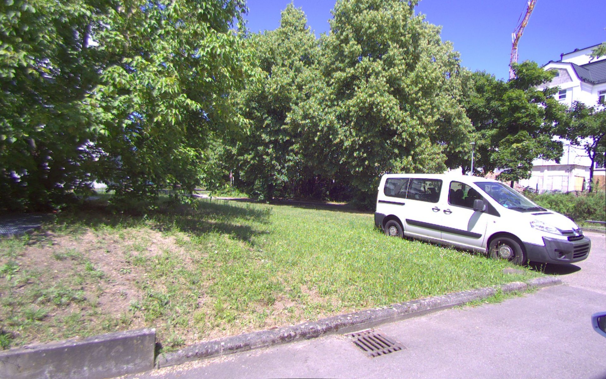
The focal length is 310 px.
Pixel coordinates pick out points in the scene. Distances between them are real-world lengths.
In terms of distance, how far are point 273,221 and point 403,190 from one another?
12.1 ft

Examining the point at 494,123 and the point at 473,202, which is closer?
the point at 473,202

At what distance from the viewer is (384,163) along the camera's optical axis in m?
15.8

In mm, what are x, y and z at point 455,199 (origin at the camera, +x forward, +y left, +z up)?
(7844, -3786, -175)

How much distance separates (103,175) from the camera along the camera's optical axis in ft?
18.9

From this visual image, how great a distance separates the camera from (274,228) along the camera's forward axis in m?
6.54

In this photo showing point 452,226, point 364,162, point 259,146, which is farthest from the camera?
point 259,146

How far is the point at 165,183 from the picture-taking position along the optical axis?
19.9 ft

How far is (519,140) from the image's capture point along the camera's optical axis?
2011 cm

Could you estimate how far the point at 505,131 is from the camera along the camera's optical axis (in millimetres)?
22898

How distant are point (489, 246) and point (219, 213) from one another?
235 inches

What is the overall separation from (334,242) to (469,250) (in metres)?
2.89

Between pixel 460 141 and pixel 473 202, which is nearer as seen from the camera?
pixel 473 202

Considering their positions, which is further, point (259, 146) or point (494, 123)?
point (494, 123)

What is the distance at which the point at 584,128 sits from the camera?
56.6ft

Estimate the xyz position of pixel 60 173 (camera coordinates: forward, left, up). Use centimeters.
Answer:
(505, 398, 28)

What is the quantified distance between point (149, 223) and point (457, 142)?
21482 mm

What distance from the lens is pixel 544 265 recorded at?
6.44 metres

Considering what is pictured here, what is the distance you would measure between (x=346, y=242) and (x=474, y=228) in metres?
2.88

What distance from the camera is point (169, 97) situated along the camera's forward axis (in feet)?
13.7

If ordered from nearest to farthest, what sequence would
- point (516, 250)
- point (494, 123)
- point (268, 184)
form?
point (516, 250) → point (268, 184) → point (494, 123)

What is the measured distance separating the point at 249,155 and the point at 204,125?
43.9ft

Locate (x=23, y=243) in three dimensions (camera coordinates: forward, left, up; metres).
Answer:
(3.23, 2.94, -0.51)
